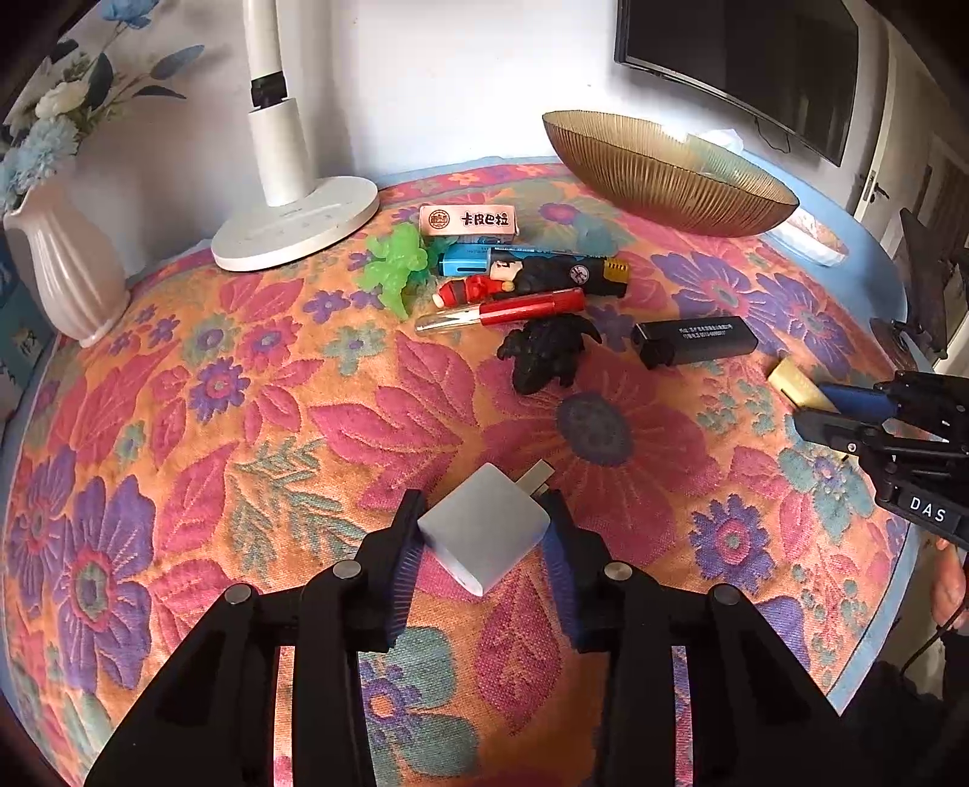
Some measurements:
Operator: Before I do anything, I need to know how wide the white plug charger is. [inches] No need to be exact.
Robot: 1 in
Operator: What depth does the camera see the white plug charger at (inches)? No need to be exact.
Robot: 4 in
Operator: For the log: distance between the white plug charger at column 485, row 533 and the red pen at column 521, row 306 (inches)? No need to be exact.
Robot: 4 in
